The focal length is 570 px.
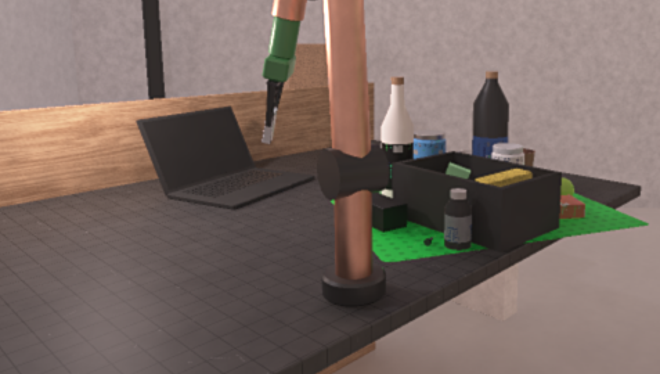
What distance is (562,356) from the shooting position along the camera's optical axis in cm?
228.6

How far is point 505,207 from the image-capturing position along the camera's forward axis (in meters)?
1.026

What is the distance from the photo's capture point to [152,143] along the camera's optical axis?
1487 mm

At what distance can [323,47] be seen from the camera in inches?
102.96

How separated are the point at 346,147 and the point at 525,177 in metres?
0.468

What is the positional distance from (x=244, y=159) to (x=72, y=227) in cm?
53.1

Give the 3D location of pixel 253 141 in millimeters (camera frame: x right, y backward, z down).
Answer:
(-236, -1866, -145)

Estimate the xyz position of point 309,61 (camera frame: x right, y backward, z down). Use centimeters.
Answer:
(-9.1, -258.0, -56.5)

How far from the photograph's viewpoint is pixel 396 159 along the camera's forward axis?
4.291 ft

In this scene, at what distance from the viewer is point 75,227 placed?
1286mm

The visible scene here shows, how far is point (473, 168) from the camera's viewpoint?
1.298m

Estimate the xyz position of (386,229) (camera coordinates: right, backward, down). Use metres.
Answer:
(0.118, -1.175, 0.086)

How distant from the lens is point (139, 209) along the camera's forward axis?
4.580 feet

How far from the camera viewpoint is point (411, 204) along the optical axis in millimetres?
1218

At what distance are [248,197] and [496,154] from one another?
0.598 m

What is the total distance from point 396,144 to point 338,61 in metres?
0.518
